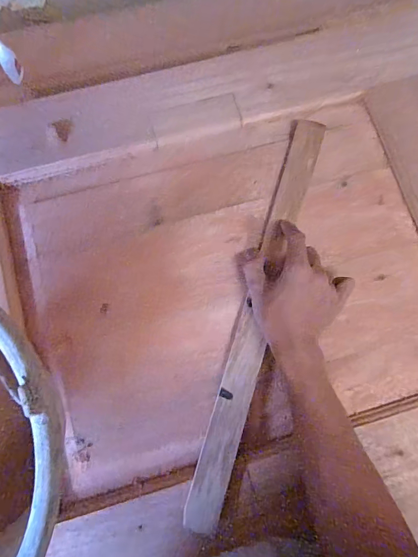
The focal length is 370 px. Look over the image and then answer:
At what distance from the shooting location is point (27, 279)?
456mm

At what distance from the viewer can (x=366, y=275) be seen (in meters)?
0.452

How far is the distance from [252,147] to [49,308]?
1.074 ft

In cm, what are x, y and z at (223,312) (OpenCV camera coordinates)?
(1.7, 4.1, 44.5)

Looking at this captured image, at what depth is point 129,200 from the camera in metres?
0.477

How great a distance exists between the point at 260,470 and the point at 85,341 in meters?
0.243

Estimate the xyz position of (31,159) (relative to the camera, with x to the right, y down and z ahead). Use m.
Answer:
(-0.227, -0.152, 0.478)

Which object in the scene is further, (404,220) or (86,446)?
(404,220)

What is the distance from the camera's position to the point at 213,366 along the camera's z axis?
433 millimetres

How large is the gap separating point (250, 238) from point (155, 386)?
0.210 m

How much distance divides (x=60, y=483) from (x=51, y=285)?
0.721 feet

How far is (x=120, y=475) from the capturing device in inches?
16.29

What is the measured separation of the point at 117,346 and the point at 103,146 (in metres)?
0.258

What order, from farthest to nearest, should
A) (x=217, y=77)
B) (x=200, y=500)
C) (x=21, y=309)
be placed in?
(x=217, y=77), (x=21, y=309), (x=200, y=500)

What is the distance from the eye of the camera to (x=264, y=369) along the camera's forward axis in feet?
1.411

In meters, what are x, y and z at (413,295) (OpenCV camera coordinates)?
(0.250, 0.021, 0.456)

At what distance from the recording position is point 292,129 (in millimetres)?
491

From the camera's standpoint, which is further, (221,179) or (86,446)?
(221,179)

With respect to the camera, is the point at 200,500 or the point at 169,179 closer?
the point at 200,500

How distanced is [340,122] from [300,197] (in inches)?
4.84

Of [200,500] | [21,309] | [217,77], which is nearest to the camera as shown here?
[200,500]

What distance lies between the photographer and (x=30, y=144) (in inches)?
18.78

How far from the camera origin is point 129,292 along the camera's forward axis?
0.453 m
